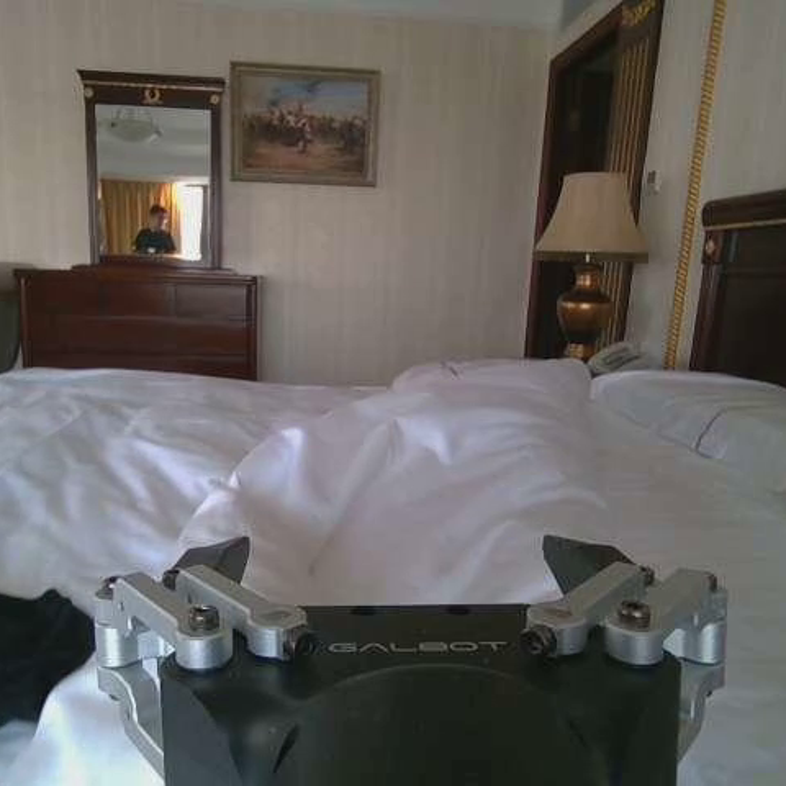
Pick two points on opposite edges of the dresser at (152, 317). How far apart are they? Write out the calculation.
True size: about 113.4 cm
Edge pixels: (21, 310), (256, 324)
Size in pixels = sqrt((256 - 21)^2 + (324 - 310)^2) = 235 px
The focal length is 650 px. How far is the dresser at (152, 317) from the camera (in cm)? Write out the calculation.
Distance from the camera = focal length * true size / size in pixels = 650 * 113.4 / 235 = 313.7 cm
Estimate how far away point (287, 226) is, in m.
3.593
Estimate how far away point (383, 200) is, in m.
3.608
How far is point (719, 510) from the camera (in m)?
1.061
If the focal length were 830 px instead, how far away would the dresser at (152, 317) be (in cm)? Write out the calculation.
Distance from the camera = focal length * true size / size in pixels = 830 * 113.4 / 235 = 400.5 cm
